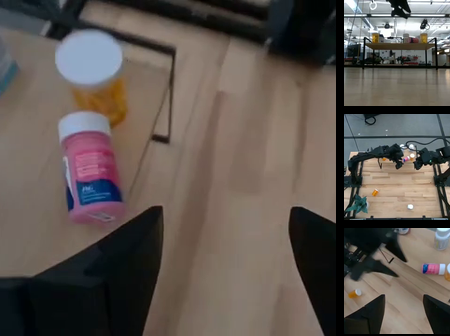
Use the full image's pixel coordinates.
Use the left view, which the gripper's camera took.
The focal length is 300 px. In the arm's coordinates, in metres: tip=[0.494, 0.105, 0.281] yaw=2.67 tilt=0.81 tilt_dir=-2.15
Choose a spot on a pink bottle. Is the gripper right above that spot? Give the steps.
Pink bottle: at (91, 170)
Spot straight below the gripper: (188, 290)
Offset right in the image ≈ -0.080 m
Offset up in the image ≈ 0.062 m
Image right, in the arm's axes = (cos(yaw), sin(yaw)) = (cos(2.67), sin(2.67)) = (-0.891, 0.454)
Image up, in the arm's axes = (-sin(yaw), cos(yaw)) = (-0.454, -0.891)
Move = offset right × image right + offset up × image up = -0.080 × (-0.891, 0.454) + 0.062 × (-0.454, -0.891) = (0.043, -0.092) m
New position = tip + move = (0.494, 0.105) + (0.043, -0.092) = (0.537, 0.013) m
Length of the move = √(0.043² + (-0.092)²) = 0.102 m
Lined up (within 0.02 m)? 0.102 ≥ 0.02, so no
